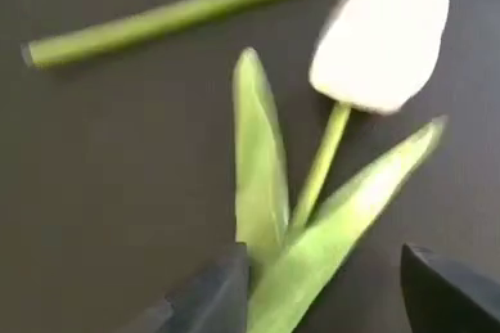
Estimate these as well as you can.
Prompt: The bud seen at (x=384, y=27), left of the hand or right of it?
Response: Right!

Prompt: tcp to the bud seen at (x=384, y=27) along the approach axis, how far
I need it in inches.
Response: Looks like 1 inch.

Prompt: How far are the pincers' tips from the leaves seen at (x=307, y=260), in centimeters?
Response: Around 1 centimeter, I'd say.

